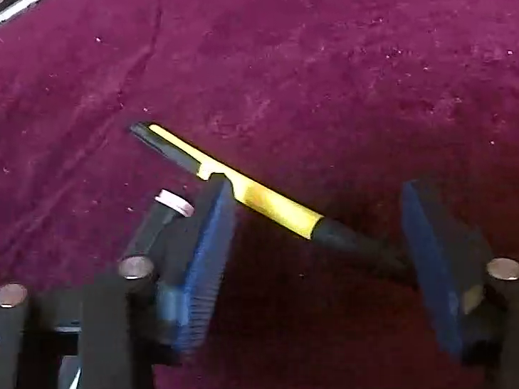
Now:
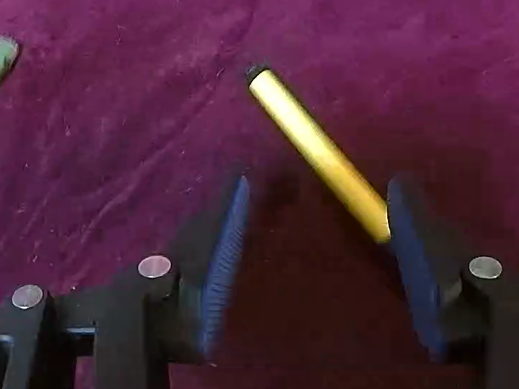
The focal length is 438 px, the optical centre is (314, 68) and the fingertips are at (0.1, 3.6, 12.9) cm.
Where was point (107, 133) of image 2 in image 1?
[34, 168]
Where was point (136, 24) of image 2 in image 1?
[64, 71]
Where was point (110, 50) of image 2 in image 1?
[43, 96]
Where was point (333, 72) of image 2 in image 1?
[218, 93]
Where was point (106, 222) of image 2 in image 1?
[26, 246]
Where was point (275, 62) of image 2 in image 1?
[167, 91]
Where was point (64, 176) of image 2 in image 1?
[0, 209]
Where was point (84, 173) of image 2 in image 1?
[15, 204]
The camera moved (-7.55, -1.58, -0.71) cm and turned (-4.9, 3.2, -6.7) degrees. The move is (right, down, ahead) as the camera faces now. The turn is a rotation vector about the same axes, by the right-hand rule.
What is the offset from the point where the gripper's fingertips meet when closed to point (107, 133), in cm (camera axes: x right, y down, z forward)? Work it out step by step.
Same point in image 1: (34, 168)
Lens distortion: too large to triangulate
Estimated depth ≈ 23.1 cm
Right of the camera ≈ -12.0 cm
Down from the camera ≈ 3.7 cm
Offset = (right, down, depth) - fingertips = (-12.0, 3.7, 23.1) - (0.1, 3.6, 12.9) = (-12.1, 0.1, 10.2) cm
Is that point where the fingertips would close? no
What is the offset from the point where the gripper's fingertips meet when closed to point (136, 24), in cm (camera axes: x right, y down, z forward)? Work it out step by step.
Same point in image 1: (64, 71)
Lens distortion: too large to triangulate
Estimated depth ≈ 27.1 cm
Right of the camera ≈ -11.7 cm
Down from the camera ≈ -2.9 cm
Offset = (right, down, depth) - fingertips = (-11.7, -2.9, 27.1) - (0.1, 3.6, 12.9) = (-11.8, -6.5, 14.2) cm
Is that point where the fingertips would close? no
